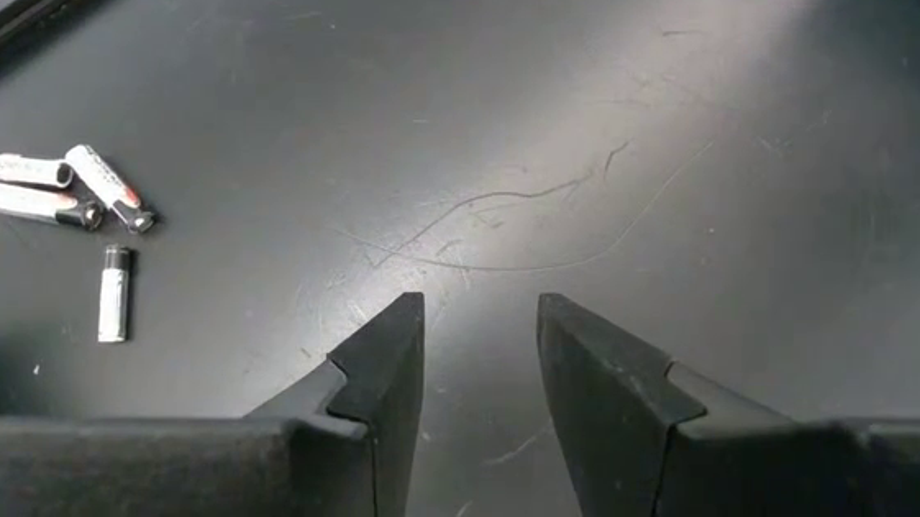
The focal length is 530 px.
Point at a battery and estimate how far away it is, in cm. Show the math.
Location: (110, 189)
Opposite edges: (72, 148), (148, 228)
Apparent span = sqrt((148 - 72)^2 + (228 - 148)^2) = 110 px
Real span ≈ 5.7 cm
Distance from the camera = focal length * real span / apparent span = 530 * 5.7 / 110 = 27.5 cm
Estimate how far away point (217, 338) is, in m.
0.25
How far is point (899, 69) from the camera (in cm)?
28.5
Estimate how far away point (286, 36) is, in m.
0.30
